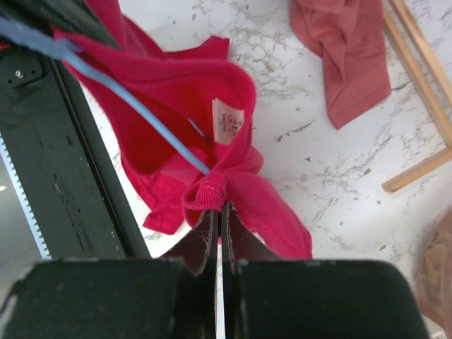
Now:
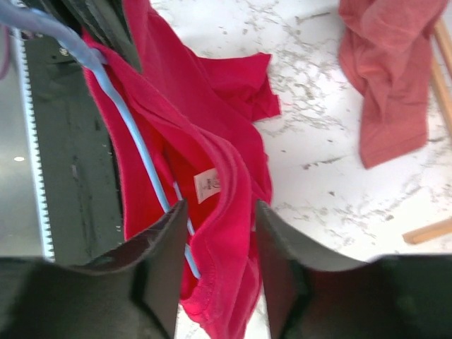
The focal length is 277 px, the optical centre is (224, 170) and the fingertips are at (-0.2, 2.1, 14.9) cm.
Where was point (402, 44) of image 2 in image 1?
[336, 5]
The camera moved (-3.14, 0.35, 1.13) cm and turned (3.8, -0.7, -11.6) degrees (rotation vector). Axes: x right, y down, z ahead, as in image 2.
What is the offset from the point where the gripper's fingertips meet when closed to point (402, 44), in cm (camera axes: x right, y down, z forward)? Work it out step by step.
In image 1: (336, 5)
Lens distortion: small
Corrected for the turn = (336, 5) rotated by (-3.8, 0.7, 11.6) degrees = (364, 53)
Disparity in x = 364 - 402 = -38 px
Pixels from centre = 364 - 224 = 140 px
Depth = (focal length * move right - pixels from centre * move ahead) / disparity = (277 * (-3.14) - 140 * 1.13) / (-38) = (-869.78 - 158.2) / (-38) = -1027.98 / (-38) = 27.1 cm
Right of the camera: about 17.7 cm
Down from the camera: about -12.4 cm
Offset = (right, down, depth) - fingertips = (17.7, -12.4, 27.1) - (-0.2, 2.1, 14.9) = (17.9, -14.5, 12.2) cm
Between the fingers? no
